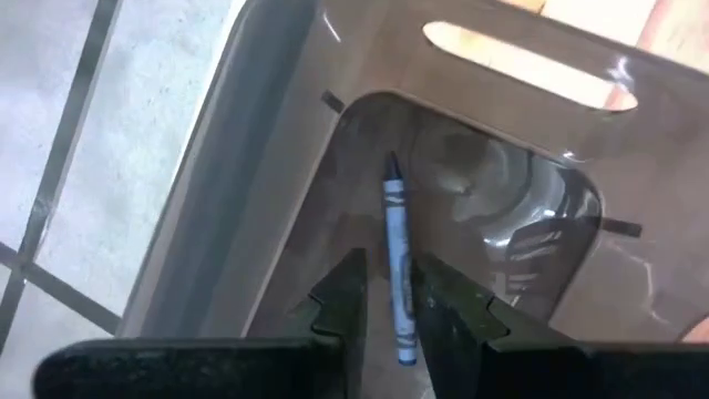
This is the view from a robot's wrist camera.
<question>The bin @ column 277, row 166: nearer than 200 mm to the end effector's fingertips? (yes/no)</question>
<answer>Yes</answer>
<question>Which direction and how far sideways to align the fingertips with the blue crayon? Give it in millimeters.</question>
<answer>6 right</answer>
<question>Checking: how far is the blue crayon from my camera right now? Give it in millimeters. Number only.</question>
<answer>154</answer>
